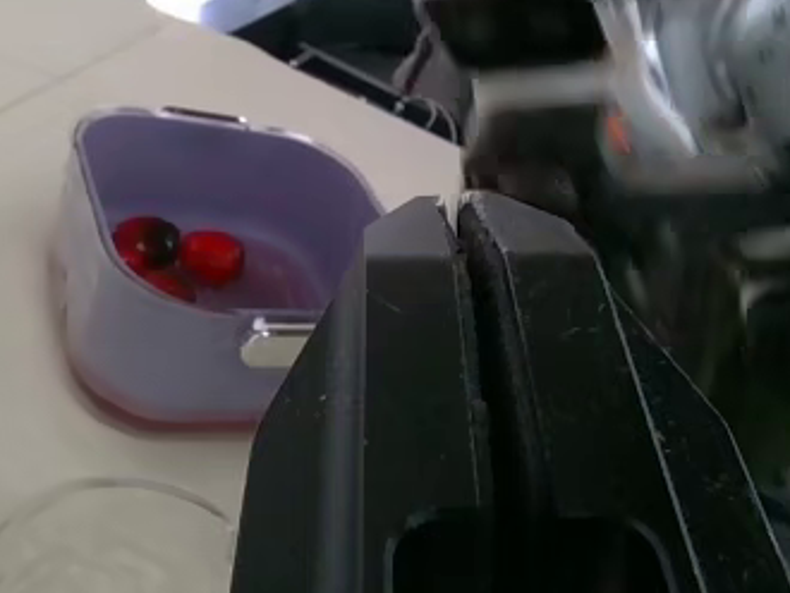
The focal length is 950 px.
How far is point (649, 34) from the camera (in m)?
0.23
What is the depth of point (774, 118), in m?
0.24
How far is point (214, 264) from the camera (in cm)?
44.7
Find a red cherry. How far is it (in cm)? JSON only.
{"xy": [211, 257], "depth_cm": 44.7}
